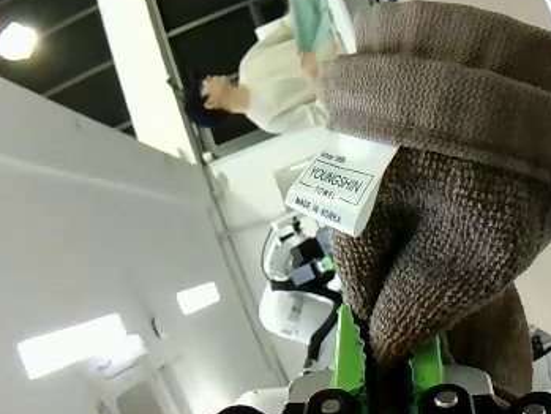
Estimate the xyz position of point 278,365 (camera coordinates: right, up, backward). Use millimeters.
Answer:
(2, -1662, -5916)

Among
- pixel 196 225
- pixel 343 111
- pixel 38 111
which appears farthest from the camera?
pixel 196 225

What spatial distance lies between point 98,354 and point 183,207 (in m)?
2.57

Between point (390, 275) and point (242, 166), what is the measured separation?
6038mm

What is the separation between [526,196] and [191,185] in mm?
5911

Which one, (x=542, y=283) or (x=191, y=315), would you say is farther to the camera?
(x=191, y=315)

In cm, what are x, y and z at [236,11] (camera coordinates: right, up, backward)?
(-47.5, 212.5, -610.5)

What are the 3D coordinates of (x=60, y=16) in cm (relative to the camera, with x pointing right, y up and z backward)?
(-244.3, 203.7, -588.5)

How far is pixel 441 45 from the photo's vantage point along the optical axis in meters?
0.11

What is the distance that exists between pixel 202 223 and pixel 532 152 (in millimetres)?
5755

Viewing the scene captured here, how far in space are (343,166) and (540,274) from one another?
70.9 centimetres

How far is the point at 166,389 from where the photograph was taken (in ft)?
11.63

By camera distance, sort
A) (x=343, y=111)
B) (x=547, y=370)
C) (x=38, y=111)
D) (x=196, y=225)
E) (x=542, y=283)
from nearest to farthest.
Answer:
(x=343, y=111) < (x=542, y=283) < (x=547, y=370) < (x=38, y=111) < (x=196, y=225)

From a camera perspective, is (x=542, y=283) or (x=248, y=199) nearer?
(x=542, y=283)

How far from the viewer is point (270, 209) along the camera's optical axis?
6.09 m

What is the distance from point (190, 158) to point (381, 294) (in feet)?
19.43

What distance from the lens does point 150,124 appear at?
5915 millimetres

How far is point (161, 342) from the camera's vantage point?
3.79 m

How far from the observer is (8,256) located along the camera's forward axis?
2.60 m

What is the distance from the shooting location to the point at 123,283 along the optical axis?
3682mm

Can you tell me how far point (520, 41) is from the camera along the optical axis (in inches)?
4.16

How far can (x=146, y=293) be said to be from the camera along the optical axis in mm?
3911

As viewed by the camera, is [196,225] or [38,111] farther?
[196,225]
